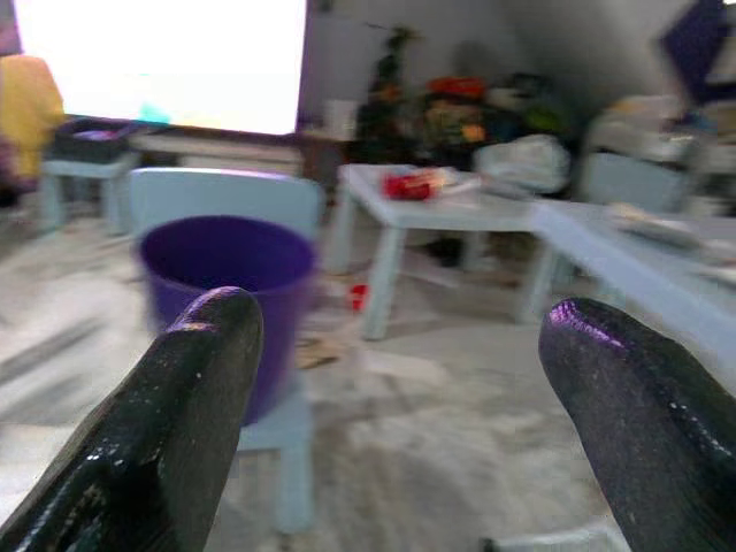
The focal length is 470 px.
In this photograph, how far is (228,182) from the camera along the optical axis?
900 millimetres

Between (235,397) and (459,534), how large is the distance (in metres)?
1.046

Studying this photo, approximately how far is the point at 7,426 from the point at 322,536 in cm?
74.8

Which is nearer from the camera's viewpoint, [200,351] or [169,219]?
[200,351]

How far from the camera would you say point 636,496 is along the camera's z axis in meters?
0.071

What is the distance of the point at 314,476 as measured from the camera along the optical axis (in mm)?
1042

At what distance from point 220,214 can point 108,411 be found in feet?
2.973

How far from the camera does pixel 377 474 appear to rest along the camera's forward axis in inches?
42.14

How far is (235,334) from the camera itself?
0.080 metres

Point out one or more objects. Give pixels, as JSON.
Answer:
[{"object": "bright screen", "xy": [161, 64]}]

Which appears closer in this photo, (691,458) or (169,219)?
(691,458)

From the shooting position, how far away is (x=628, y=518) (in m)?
0.073

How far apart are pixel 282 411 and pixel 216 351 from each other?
824 mm

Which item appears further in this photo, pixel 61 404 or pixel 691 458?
pixel 61 404

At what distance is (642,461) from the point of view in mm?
69

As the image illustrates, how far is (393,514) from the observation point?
3.232ft

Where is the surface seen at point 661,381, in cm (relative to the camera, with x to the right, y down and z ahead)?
(4.2, 1.6, 6.8)

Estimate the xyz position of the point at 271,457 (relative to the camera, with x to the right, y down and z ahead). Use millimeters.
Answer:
(-230, 423, 1065)
